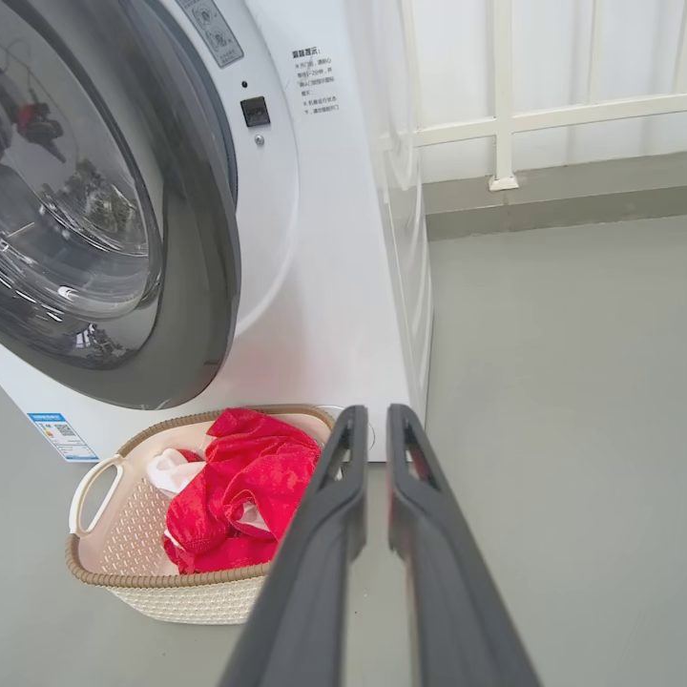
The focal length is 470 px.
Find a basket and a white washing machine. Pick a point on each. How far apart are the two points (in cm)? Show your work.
Basket: pixel (118, 561), depth ≈ 52.7 cm
White washing machine: pixel (101, 287), depth ≈ 53.5 cm
Gap across the image ≈ 31.3 cm
Depth gap = 53.5 − 52.7 = 0.8 cm
Total distance = √(gap across the image² + depth gap²) = √(31.3² + 0.8²) = 31.3 cm
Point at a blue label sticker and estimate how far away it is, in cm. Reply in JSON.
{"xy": [51, 423], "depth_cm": 72.9}
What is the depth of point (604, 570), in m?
0.462
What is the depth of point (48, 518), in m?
0.707
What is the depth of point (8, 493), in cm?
77.1
